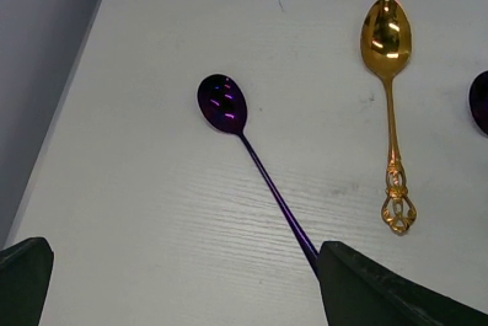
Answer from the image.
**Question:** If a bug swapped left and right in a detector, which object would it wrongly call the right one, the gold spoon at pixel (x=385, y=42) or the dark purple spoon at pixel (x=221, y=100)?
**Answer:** the dark purple spoon

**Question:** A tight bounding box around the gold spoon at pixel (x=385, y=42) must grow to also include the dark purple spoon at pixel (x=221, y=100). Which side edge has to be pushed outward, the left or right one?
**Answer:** left

